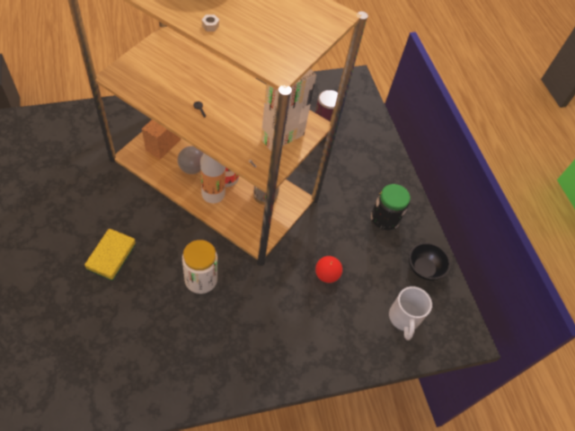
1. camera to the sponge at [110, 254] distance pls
Looks like 1.33 m.
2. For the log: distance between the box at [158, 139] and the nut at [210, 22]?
Close to 0.54 m.
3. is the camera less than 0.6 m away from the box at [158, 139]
No
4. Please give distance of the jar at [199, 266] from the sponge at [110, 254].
roughly 0.25 m
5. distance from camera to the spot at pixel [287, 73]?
The depth is 0.92 m.
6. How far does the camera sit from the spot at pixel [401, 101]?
Looks like 1.87 m.
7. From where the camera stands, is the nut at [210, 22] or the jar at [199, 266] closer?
That would be the nut.
